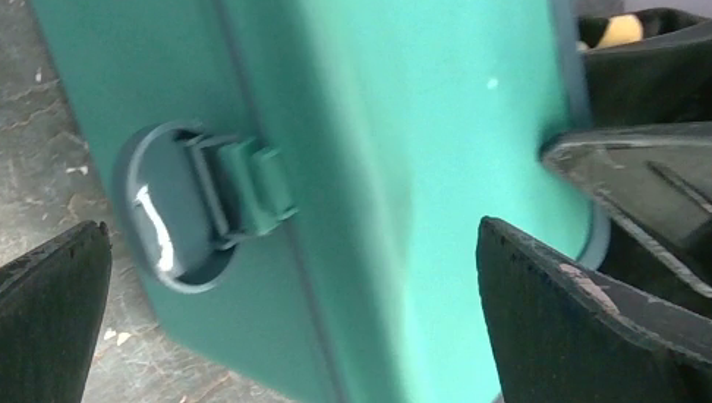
* **measured distance the point at [441, 213] to the point at [41, 298] (inches):** 4.6
* **the point at [46, 326] or the point at [179, 396] in front:** point at [46, 326]
* **Euclidean distance the point at [46, 326] to the point at [15, 348] (inches):** 0.5
* **nearest pick (the point at [441, 213], the point at [41, 298]):** point at [41, 298]
* **point-to-point distance the point at [59, 24]–the point at [465, 192] (inches):** 6.3
* **the point at [465, 192] depth estimate (inches):** 7.9
